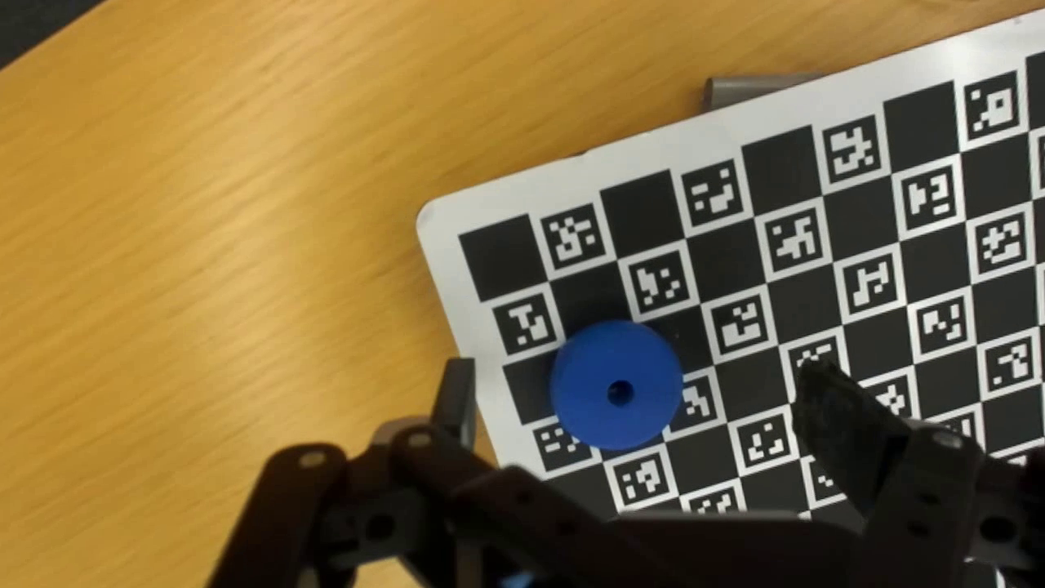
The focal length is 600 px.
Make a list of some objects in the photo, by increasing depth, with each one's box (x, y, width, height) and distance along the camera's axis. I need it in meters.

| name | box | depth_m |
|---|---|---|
| gray metal bar | [701, 73, 122, 39] | 0.170 |
| black and white checkerboard | [418, 11, 627, 515] | 0.170 |
| blue round disc | [549, 321, 134, 129] | 0.174 |

